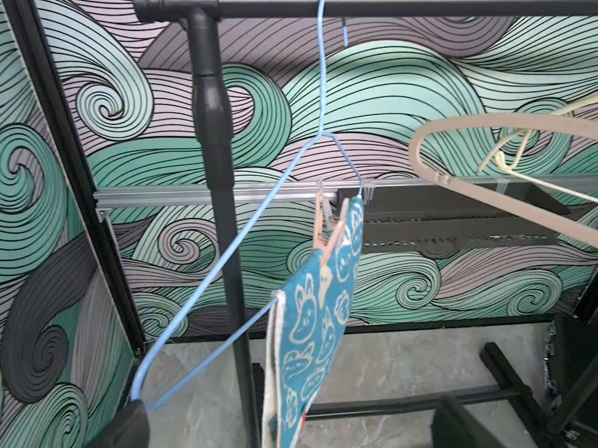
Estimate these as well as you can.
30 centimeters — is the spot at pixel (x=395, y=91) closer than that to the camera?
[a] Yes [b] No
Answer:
[b] No
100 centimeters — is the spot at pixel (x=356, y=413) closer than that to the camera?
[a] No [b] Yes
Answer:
[b] Yes
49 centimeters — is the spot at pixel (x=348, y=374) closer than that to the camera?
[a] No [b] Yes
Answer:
[a] No
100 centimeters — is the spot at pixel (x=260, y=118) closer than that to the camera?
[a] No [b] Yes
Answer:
[b] Yes
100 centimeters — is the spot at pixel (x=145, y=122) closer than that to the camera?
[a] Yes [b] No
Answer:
[a] Yes
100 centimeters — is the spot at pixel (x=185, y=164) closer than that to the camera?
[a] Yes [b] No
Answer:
[a] Yes
